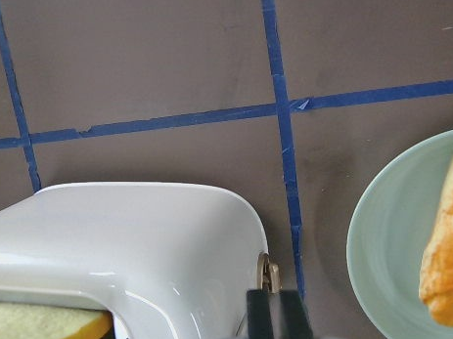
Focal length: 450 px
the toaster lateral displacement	5 cm to the left
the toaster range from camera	26 cm
